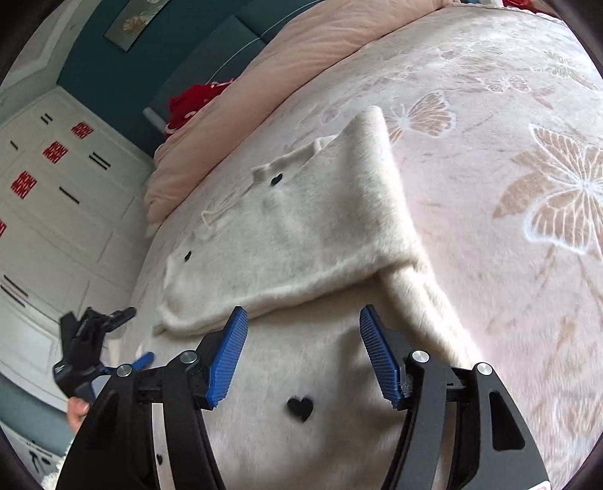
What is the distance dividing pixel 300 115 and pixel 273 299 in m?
0.412

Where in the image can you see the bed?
[527, 132]

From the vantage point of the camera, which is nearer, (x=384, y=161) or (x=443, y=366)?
(x=443, y=366)

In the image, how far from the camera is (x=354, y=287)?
0.450 ft

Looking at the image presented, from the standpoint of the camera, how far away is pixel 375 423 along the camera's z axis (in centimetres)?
8.5

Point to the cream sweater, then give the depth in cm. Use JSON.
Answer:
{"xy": [302, 225], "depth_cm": 19.4}

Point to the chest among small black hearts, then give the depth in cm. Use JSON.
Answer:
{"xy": [300, 408], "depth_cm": 11.3}

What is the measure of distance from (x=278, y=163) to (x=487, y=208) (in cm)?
26.0

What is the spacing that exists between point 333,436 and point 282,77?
80.8 centimetres

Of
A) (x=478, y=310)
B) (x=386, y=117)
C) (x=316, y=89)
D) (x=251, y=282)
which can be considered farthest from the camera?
(x=316, y=89)

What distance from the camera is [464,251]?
11.2 centimetres

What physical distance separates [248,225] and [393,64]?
41.4cm

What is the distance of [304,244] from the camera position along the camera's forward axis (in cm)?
18.0

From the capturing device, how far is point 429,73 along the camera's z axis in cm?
22.5

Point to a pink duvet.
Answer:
(302, 48)

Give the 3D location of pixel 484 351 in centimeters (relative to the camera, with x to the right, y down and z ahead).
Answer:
(8.8, 4.7, 7.9)

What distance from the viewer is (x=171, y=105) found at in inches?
35.26

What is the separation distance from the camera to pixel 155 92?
45.31 inches

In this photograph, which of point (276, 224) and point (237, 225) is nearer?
point (276, 224)

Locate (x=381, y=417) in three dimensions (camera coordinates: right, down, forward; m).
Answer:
(0.037, 0.078, 0.085)

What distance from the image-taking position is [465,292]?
0.332 ft
